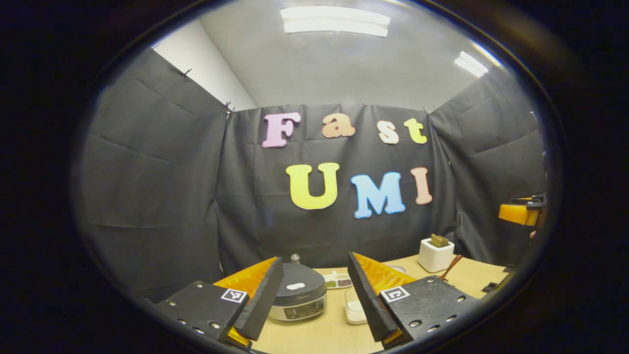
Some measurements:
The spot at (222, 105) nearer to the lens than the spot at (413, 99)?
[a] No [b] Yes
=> [b] Yes
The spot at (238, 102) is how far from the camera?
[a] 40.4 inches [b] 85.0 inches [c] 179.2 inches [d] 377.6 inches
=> [b] 85.0 inches
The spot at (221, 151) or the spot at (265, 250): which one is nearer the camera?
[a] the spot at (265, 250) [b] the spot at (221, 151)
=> [a] the spot at (265, 250)
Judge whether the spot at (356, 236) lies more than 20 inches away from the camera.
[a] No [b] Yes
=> [b] Yes
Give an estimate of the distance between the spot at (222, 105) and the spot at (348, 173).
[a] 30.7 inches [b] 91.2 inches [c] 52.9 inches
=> [c] 52.9 inches
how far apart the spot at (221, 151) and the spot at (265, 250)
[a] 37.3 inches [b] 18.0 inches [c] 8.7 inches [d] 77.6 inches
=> [a] 37.3 inches
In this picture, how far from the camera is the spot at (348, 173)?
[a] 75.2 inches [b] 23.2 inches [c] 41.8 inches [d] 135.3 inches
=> [c] 41.8 inches
